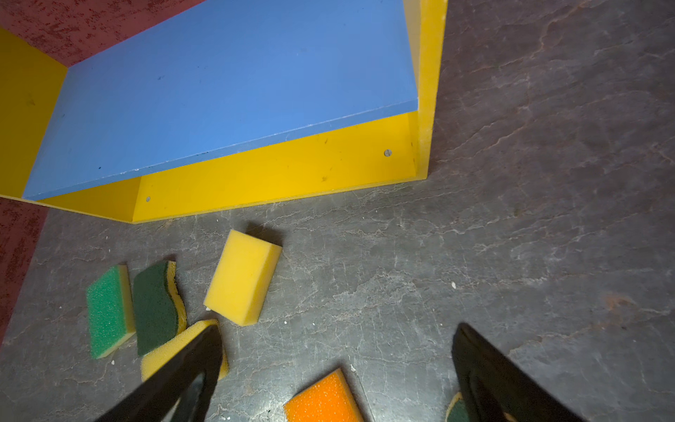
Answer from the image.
- Is the breadth of the pale yellow foam sponge near (240, 283) smaller than 3 centimetres? (Y/N)
- N
- What is the true 3D distance from the blue board near (247, 75) to the orange sponge near (324, 403) (cm)?
- Around 31.5 centimetres
- In this picture, how far from the camera is the blue board (cm)?
- Around 22.6 centimetres
